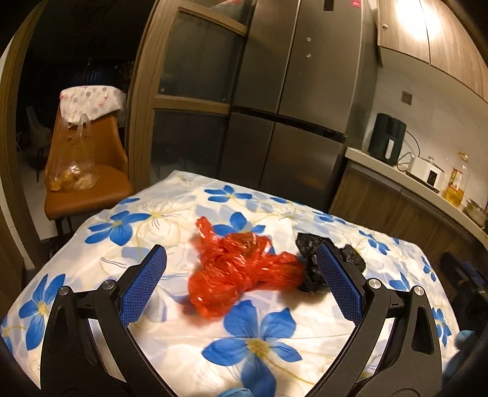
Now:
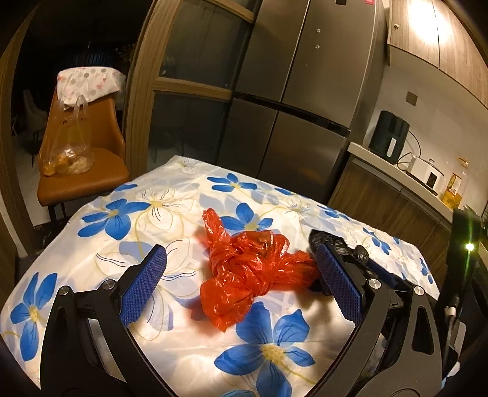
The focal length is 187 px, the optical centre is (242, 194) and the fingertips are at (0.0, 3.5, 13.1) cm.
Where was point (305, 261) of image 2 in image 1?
[291, 261]
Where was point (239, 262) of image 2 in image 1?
[223, 259]
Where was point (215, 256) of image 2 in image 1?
[204, 255]
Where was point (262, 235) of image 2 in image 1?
[246, 236]
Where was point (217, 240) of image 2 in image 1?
[207, 243]
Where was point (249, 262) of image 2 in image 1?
[232, 259]
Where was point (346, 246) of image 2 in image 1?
[334, 247]
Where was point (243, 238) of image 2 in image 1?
[228, 239]
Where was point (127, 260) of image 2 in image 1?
[128, 262]
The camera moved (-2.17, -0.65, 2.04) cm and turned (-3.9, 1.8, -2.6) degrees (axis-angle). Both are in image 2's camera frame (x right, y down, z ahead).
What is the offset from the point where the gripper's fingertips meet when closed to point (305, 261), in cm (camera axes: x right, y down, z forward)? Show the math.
Match in image 1: (291, 261)
Lens distortion: too large to triangulate
Estimated depth ≈ 17.9 cm
Right of the camera ≈ 6.7 cm
Down from the camera ≈ 7.0 cm
From the fingertips = (right, down, depth) - fingertips = (6.7, 7.0, 17.9) - (0.0, 3.5, 13.1) = (6.7, 3.5, 4.8) cm
Would the fingertips close on that exact spot? no
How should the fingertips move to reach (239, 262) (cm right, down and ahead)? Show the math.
Match in image 1: (223, 259)
Lens distortion: small
With the camera's turn undone = (223, 259) rotated by (3.9, -1.8, 2.6) degrees = (215, 244)
Disparity in x = 215 - 239 = -24 px
Pixels from centre = 215 - 242 = -27 px
Depth = (focal length · move right - pixels from centre · move ahead) / disparity = (187 · (-2.17) - (-27) · 2.04) / (-24) = (-405.79 - (-55.08)) / (-24) = -350.71 / (-24) = 14.6 cm
Right of the camera ≈ -0.2 cm
Down from the camera ≈ 5.6 cm
From the fingertips = (right, down, depth) - fingertips = (-0.2, 5.6, 14.6) - (0.0, 3.5, 13.1) = (-0.2, 2.1, 1.5) cm
Would the fingertips close on that exact spot? no
